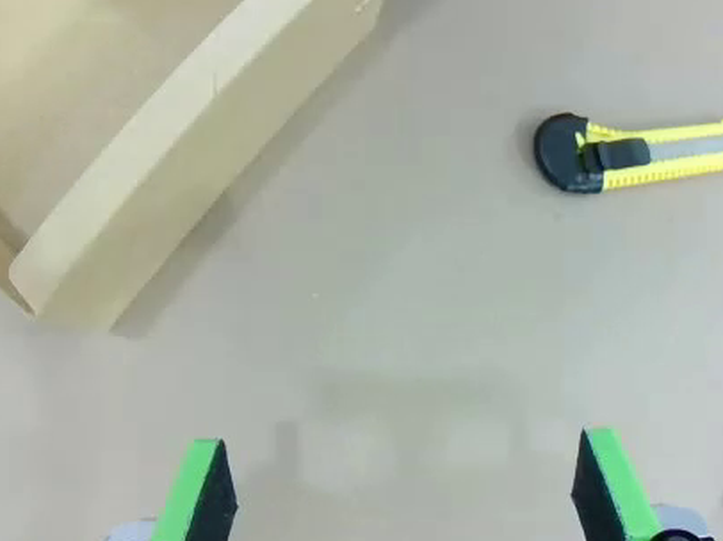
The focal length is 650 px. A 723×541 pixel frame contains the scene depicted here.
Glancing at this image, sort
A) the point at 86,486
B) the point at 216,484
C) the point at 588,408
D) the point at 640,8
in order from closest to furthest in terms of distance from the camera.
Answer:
the point at 216,484 → the point at 86,486 → the point at 588,408 → the point at 640,8

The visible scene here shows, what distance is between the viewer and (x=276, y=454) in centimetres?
25.4

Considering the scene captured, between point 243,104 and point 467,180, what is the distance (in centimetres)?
11.1

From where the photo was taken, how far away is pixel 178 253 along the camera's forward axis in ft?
0.86

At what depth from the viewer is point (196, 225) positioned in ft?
0.86

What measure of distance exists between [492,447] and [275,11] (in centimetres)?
19.2

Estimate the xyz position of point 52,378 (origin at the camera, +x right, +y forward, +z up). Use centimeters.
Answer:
(-13.1, 24.8, -4.5)

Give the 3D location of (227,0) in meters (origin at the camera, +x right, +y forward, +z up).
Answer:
(-0.064, 0.279, 0.125)

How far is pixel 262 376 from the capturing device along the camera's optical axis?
258 millimetres

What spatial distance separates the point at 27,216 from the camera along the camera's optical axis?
255mm

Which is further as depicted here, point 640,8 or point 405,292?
point 640,8

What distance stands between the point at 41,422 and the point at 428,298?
0.570 ft

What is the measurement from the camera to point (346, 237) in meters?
0.27

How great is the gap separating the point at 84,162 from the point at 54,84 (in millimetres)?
43

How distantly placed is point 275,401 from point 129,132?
0.13 m

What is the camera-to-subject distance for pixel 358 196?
0.27 metres

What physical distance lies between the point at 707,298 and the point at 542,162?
109 mm

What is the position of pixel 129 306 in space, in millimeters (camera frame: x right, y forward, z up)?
(-97, 256, -15)

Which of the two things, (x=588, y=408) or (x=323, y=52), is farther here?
(x=588, y=408)

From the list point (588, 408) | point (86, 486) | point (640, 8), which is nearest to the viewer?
point (86, 486)

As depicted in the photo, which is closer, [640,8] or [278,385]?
[278,385]

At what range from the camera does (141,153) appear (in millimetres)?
177

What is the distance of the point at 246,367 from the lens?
0.845 ft
